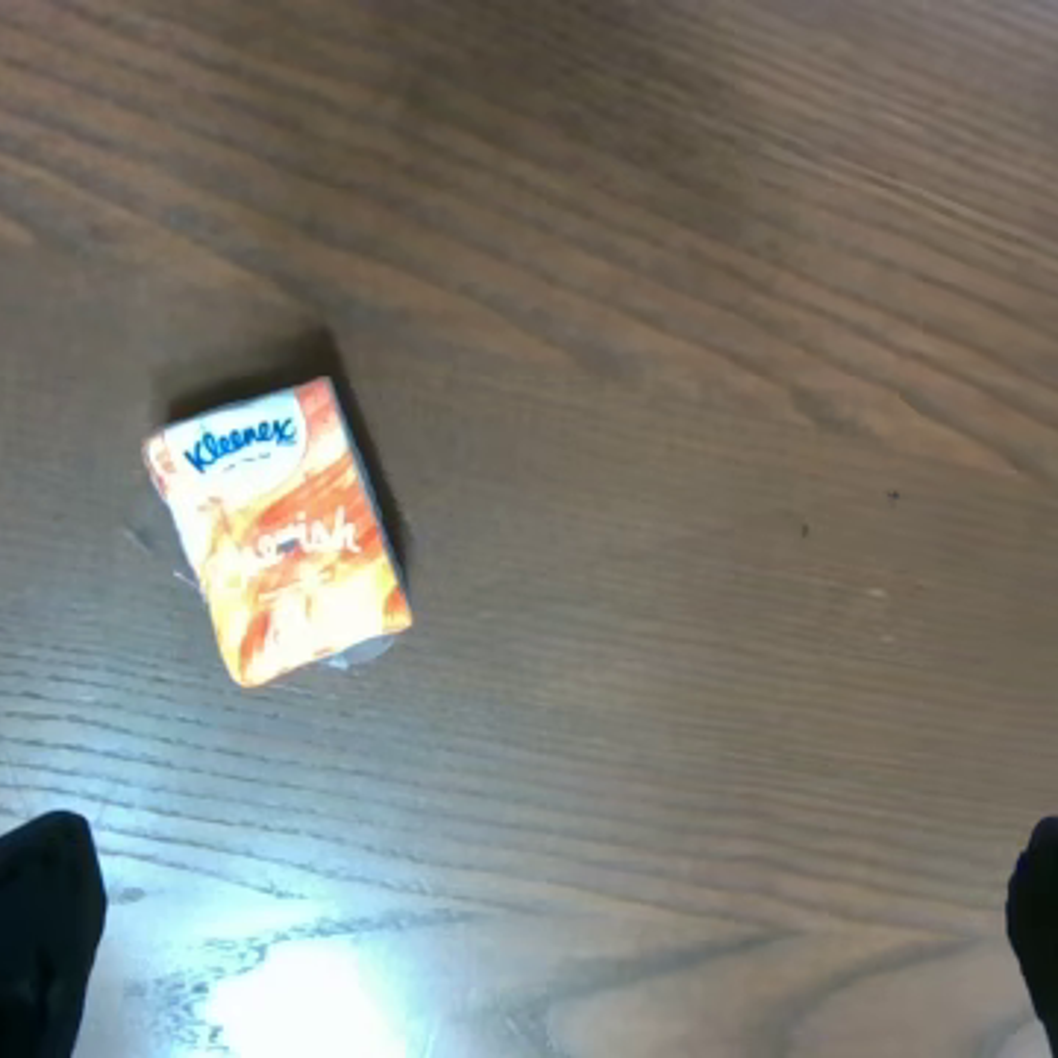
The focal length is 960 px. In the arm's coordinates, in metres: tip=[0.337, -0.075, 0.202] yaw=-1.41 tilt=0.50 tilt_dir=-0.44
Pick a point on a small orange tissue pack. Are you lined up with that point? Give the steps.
Small orange tissue pack: at (257, 468)
Spot straight below the gripper: (361, 624)
Offset right in the picture ~ -0.027 m
Offset up in the picture ~ 0.043 m
Picture right, in the arm's axes = (cos(yaw), sin(yaw)) = (cos(-1.41), sin(-1.41)) = (0.160, -0.987)
Picture up, in the arm's axes = (-sin(yaw), cos(yaw)) = (0.987, 0.160)
Move = offset right * picture right + offset up * picture up = -0.027 * (0.160, -0.987) + 0.043 * (0.987, 0.160) = (0.038, 0.034) m
Goal = tip + move = (0.337, -0.075) + (0.038, 0.034) = (0.375, -0.041) m
Distance to move = sqrt(0.038**2 + 0.034**2) = 0.051 m
Lined up (within 0.02 m)? 0.051 >= 0.02, so no
